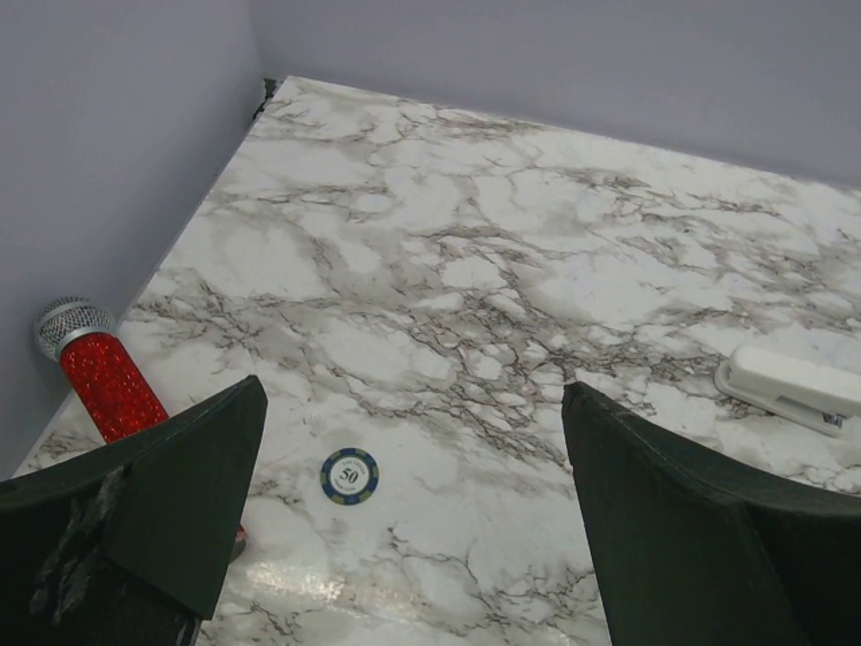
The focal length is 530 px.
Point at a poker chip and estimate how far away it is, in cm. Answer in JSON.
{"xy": [351, 471], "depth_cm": 36.6}
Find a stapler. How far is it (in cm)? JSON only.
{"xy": [817, 396], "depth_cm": 38.7}
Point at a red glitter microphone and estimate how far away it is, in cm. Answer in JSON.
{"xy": [73, 329], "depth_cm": 36.3}
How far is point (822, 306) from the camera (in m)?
0.493
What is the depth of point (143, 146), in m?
0.454
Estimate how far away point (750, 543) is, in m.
0.062
